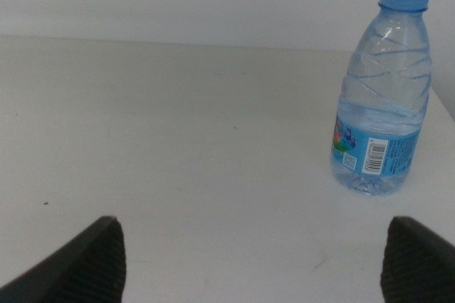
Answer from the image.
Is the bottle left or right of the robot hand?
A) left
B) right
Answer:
B) right
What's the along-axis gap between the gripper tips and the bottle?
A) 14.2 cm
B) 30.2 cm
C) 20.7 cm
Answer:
C) 20.7 cm
